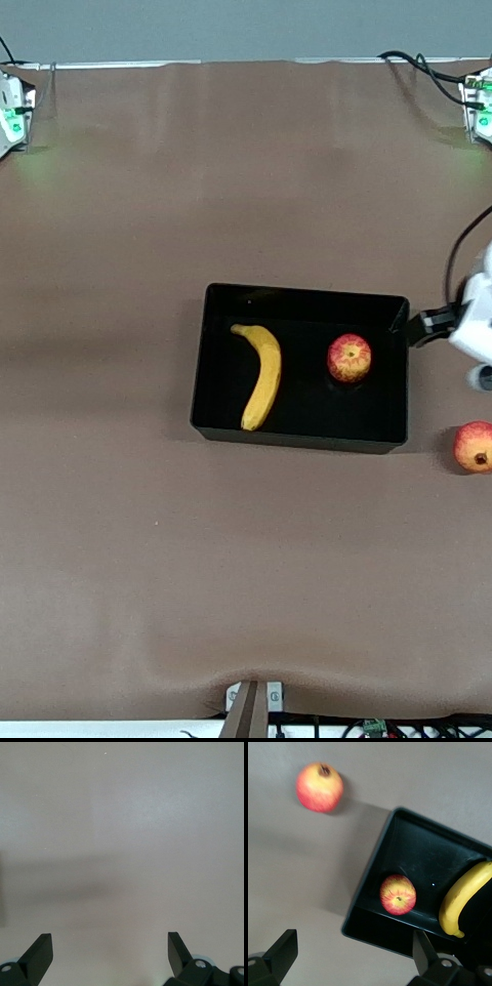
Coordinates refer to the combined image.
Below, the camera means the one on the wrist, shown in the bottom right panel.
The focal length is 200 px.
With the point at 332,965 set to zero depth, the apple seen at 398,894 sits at -13.6cm.
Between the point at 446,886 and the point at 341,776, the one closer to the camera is the point at 341,776.
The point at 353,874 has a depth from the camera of 42.5cm.
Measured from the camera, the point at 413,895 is 37.1cm away.
